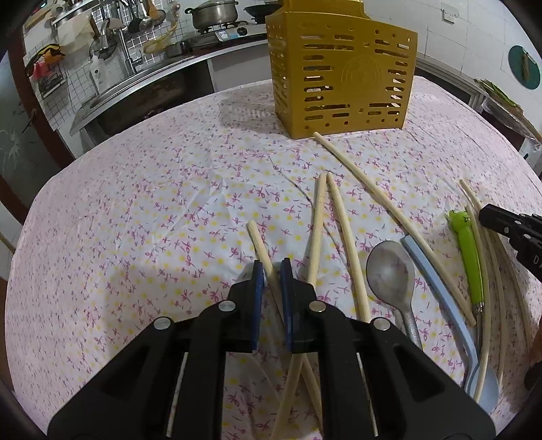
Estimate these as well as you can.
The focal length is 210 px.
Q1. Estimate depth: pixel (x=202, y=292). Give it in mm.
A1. About 119 millimeters

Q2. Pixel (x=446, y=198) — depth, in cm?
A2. About 14.2 centimeters

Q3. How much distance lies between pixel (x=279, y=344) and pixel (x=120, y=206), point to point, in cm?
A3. About 18.6 centimeters

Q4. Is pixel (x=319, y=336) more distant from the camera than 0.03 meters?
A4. Yes

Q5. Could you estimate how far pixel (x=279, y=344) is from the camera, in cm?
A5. About 9.9 centimeters

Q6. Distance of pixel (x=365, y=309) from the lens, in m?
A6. About 0.101 meters

